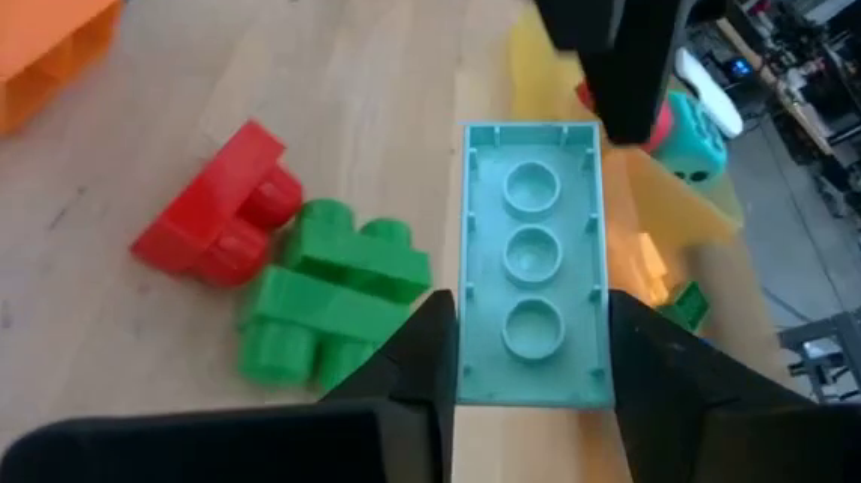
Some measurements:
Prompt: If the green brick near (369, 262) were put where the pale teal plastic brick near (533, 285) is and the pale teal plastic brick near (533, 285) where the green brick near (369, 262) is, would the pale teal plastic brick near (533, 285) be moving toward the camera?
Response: no

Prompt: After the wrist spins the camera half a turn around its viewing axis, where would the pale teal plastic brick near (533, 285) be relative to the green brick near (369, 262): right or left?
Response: left

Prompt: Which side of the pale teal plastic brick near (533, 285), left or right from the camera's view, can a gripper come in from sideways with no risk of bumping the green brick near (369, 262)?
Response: right

